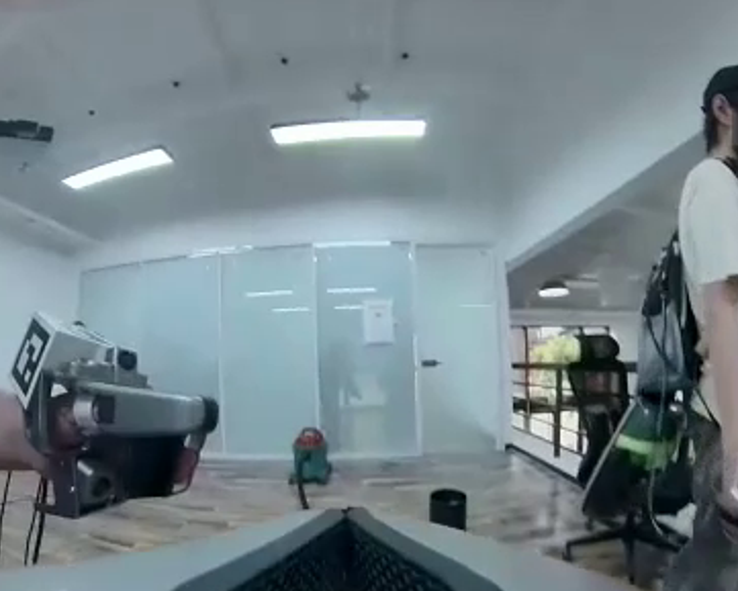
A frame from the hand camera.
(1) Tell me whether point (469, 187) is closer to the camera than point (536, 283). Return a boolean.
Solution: true
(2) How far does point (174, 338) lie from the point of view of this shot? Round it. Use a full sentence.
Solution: Point (174, 338) sits 3.1 meters from the camera.
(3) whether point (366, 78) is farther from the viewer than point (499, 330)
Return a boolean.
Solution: false
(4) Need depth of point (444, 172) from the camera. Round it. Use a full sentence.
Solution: Point (444, 172) appears at a camera distance of 3.7 meters.
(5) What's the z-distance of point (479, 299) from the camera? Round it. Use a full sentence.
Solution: From the lens, point (479, 299) is about 3.5 meters away.
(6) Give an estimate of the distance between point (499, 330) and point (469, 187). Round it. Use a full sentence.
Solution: A string stretched from point (499, 330) to point (469, 187) would measure 1.7 meters.
